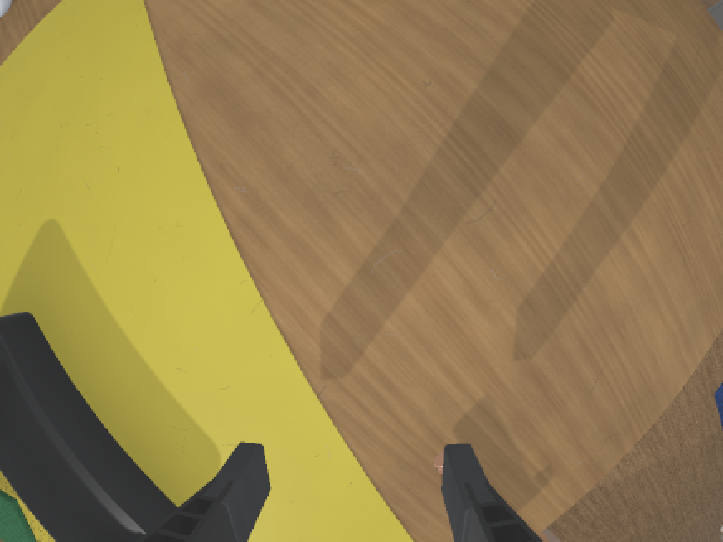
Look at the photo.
fingertip move to the tray at [47, 456] ... Left: 187 mm; down: 33 mm; forward: 12 mm.
fingertip move to the spot at [392, 140] ... Right: 14 mm; up: 115 mm; forward: 28 mm.
fingertip move to the spot at [216, 319] ... Left: 54 mm; up: 48 mm; forward: 23 mm.
